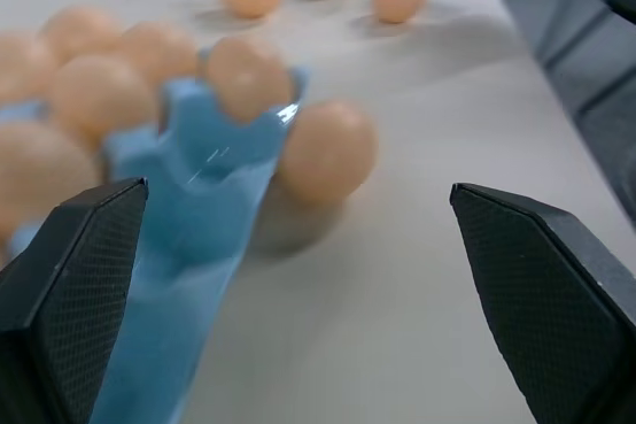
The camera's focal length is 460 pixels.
How far should the egg carton at (208, 168) move left/right, up/down and forward/back, in the camera's frame, to reach where the tan egg at (331, 148) is? (Unit: mm) Positive means right and down and forward.
Answer:
[+45, -7, -4]
Is the width of the tan egg too great for fingers that open to 58 millimeters? (yes/no)
Answer:
No
